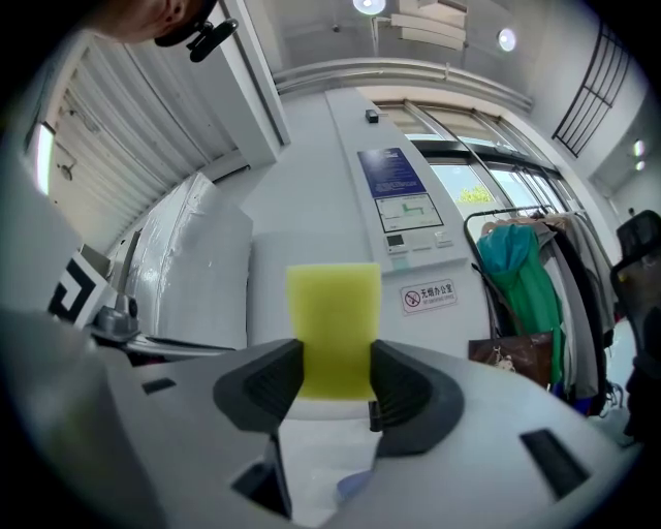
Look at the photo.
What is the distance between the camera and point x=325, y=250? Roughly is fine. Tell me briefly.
Seen from the camera, point x=325, y=250 lies at a depth of 72 cm.
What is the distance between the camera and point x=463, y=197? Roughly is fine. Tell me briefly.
Seen from the camera, point x=463, y=197 lies at a depth of 109 cm.
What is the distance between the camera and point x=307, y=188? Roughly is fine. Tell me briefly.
Seen from the camera, point x=307, y=188 lies at a depth of 89 cm.
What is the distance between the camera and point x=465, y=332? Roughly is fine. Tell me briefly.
Seen from the camera, point x=465, y=332 lies at a depth of 49 cm.
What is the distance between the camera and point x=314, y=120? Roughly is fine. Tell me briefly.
Seen from the camera, point x=314, y=120 lies at a depth of 132 cm.
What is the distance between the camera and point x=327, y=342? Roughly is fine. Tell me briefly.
Seen from the camera, point x=327, y=342 lies at a depth of 10 cm.
